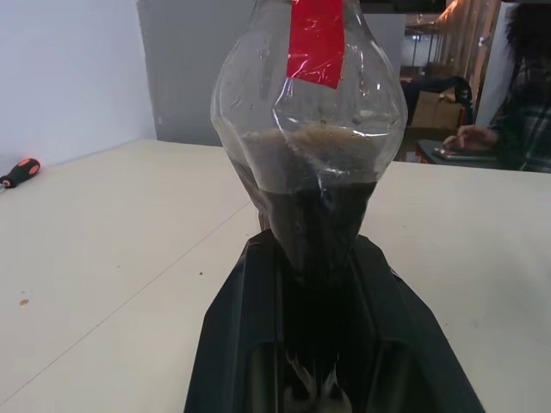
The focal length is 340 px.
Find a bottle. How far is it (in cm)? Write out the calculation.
Pixel: (325, 73)
Endpoints: (236, 170), (400, 87)
Apparent size = √((400 − 236)² + (170 − 87)²) = 184 px
Physical size ≈ 3.8 cm
Depth = focal length × physical size ÷ apparent size = 340 × 3.8 ÷ 184 = 7.0 cm
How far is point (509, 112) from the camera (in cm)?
89.4
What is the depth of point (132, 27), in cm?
70.1
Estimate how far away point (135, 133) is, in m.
0.77
